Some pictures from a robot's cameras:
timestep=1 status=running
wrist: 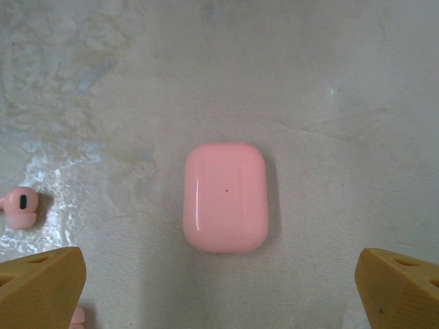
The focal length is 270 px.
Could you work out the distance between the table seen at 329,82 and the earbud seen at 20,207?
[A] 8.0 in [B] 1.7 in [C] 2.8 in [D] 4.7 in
[A]
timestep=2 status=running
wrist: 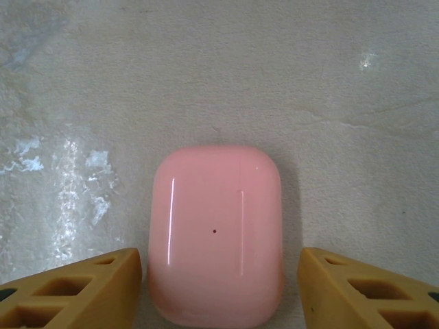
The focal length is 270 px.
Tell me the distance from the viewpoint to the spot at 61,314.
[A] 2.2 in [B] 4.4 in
[A]
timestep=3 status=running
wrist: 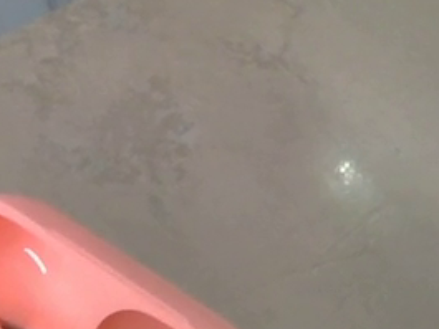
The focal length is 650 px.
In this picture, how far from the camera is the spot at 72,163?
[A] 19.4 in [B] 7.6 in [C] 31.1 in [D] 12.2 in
[A]
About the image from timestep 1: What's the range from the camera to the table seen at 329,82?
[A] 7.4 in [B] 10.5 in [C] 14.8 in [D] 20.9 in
[A]
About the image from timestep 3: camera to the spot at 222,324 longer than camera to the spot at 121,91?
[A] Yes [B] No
[B]
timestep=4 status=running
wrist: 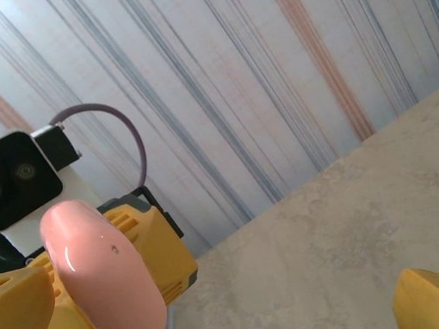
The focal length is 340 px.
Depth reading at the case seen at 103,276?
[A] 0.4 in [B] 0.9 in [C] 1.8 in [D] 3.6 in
[D]
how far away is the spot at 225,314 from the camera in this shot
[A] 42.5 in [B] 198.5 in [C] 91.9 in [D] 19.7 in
[D]
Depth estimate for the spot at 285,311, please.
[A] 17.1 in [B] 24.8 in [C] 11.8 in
[A]
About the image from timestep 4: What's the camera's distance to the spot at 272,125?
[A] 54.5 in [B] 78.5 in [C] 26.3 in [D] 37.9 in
[C]
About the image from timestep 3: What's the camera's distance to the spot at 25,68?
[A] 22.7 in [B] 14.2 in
[A]
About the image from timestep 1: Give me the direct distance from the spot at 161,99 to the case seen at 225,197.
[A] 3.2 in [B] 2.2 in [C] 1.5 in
[A]
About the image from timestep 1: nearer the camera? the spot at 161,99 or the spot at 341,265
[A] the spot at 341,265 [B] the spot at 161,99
[A]
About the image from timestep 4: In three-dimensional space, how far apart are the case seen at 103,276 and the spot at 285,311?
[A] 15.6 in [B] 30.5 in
[A]
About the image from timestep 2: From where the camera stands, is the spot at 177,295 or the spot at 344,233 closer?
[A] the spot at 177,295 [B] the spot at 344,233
[A]
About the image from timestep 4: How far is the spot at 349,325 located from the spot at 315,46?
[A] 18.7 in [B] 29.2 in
[A]
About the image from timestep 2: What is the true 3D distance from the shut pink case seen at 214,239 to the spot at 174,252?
0.5 in
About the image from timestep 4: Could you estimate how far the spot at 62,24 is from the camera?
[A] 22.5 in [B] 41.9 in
[A]
